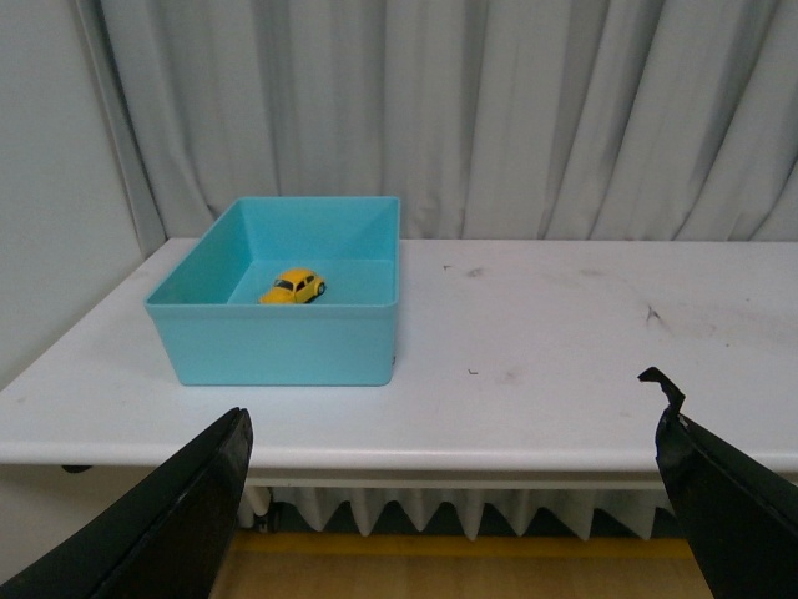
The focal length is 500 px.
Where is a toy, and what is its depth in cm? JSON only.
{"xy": [297, 286], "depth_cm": 62.1}
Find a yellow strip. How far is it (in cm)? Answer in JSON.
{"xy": [378, 542], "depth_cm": 94.3}
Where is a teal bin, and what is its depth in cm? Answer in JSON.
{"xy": [247, 258], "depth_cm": 73.5}
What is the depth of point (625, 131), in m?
0.695
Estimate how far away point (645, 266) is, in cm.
75.7
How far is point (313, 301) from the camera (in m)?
0.645
